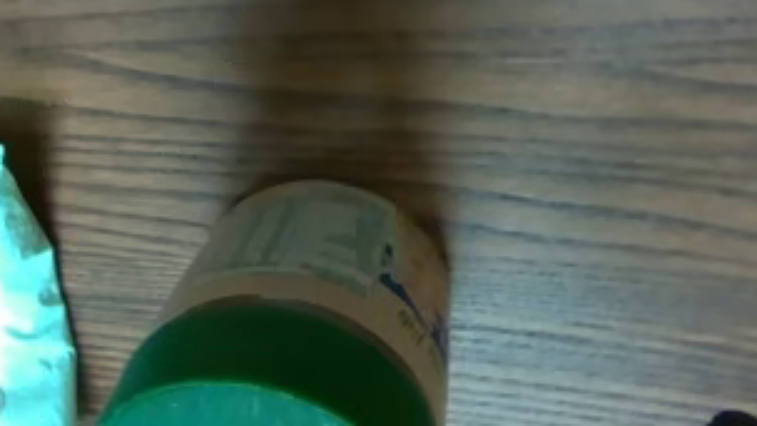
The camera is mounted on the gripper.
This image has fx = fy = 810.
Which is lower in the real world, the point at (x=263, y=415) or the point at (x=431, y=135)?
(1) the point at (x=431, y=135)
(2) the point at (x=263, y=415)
(1) the point at (x=431, y=135)
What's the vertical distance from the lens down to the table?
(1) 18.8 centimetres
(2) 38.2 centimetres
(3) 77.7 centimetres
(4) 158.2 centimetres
(1) 18.8 centimetres
